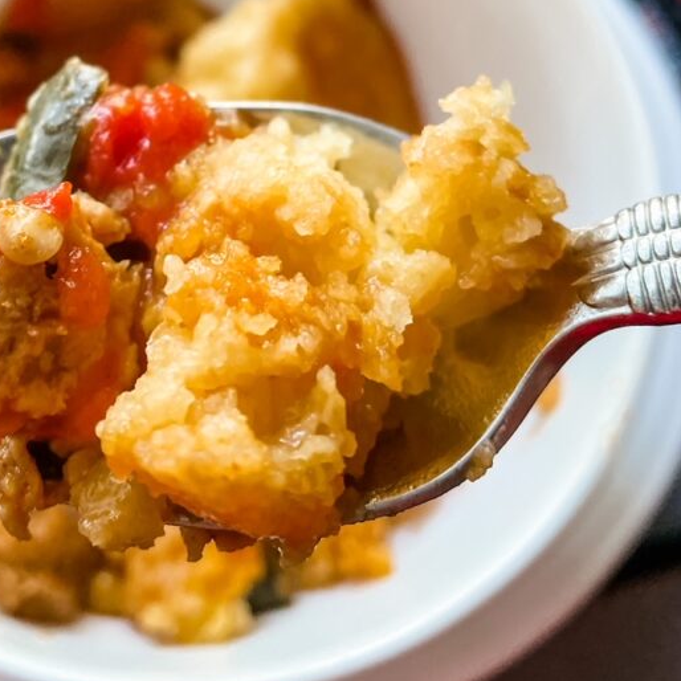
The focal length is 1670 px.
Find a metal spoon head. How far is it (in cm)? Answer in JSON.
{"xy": [420, 418], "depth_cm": 14.5}
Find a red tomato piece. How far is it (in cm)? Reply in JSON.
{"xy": [142, 150], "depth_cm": 15.3}
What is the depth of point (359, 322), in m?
0.136
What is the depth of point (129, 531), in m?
0.136
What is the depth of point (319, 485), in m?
0.129
